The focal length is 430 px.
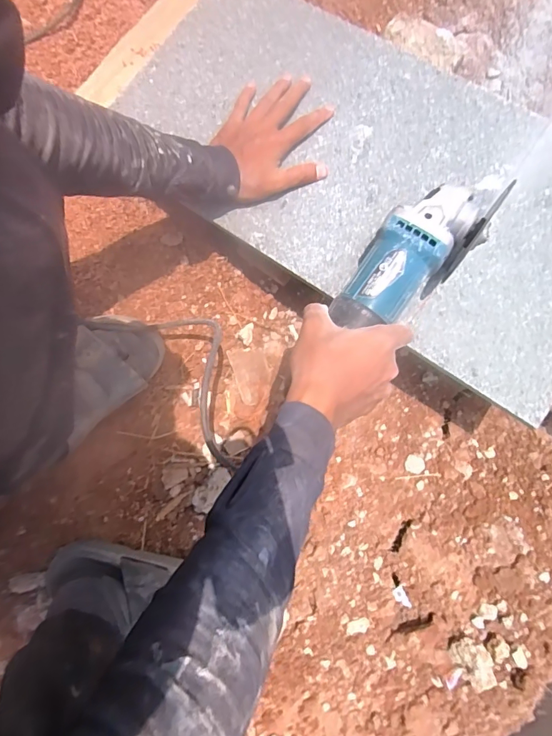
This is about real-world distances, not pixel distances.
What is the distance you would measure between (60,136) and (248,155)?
0.685ft

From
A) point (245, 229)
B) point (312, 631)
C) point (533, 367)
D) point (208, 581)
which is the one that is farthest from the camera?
point (312, 631)

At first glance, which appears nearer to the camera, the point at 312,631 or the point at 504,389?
the point at 504,389

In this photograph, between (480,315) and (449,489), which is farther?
(449,489)

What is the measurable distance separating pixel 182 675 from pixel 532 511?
0.458 m

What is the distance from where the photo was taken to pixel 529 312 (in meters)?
0.434

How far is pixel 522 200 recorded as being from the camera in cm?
44.8

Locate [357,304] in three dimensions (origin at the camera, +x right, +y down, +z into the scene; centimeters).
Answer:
(7.0, -5.8, 37.3)

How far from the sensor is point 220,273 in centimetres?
55.6

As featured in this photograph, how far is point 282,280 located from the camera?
0.555 metres

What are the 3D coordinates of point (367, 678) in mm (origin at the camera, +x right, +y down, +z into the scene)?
(100, 339, 514)

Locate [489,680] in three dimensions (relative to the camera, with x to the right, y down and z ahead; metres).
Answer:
(0.228, 0.330, 0.500)

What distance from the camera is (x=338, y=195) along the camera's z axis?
466mm

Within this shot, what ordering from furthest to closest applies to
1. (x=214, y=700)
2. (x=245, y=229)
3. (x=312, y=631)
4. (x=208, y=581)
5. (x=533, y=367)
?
1. (x=312, y=631)
2. (x=245, y=229)
3. (x=533, y=367)
4. (x=208, y=581)
5. (x=214, y=700)

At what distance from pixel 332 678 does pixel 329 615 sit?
2.48 inches

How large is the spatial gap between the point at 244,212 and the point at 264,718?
56.0cm

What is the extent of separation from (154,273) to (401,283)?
0.319m

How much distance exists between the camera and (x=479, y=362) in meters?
0.433

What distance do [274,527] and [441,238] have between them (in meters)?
0.273

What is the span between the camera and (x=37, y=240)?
151 millimetres

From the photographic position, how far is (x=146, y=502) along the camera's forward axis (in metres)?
0.546

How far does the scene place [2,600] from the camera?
1.705 feet
